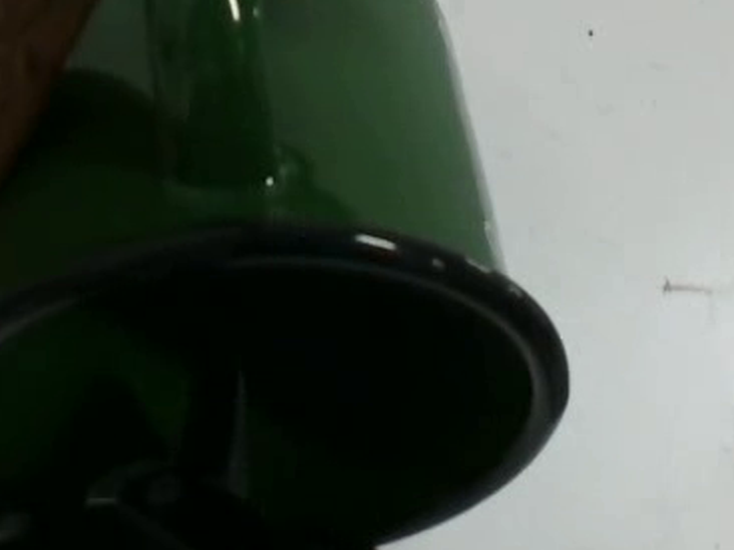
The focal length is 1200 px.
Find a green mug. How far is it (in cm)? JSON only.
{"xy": [246, 142], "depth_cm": 14.8}
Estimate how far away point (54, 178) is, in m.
0.164
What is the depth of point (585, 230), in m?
0.366
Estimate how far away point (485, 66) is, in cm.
37.7
